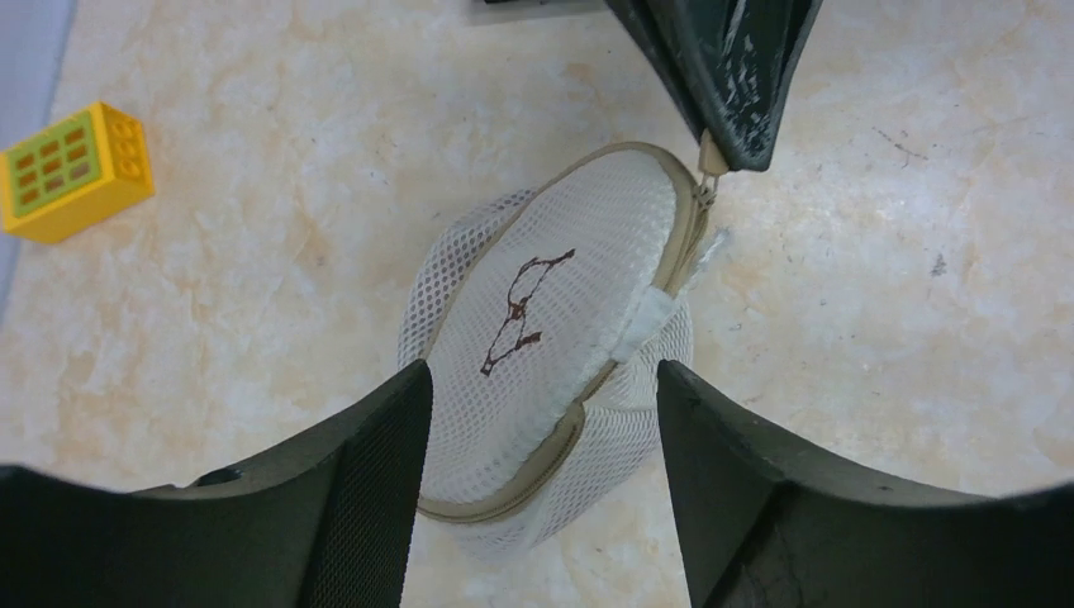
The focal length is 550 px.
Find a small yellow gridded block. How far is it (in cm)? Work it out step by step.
Location: (76, 176)
Endpoints: (48, 128), (94, 221)
Size in pixels = √((94 - 48)² + (221 - 128)²) = 104 px
True size ≈ 7.0 cm
Distance = focal length × true size / size in pixels = 550 × 7.0 / 104 = 37.0 cm
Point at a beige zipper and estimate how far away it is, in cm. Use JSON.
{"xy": [490, 509], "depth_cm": 17.4}
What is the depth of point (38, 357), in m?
0.396
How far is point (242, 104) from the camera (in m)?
0.395
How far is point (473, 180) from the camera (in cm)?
34.4
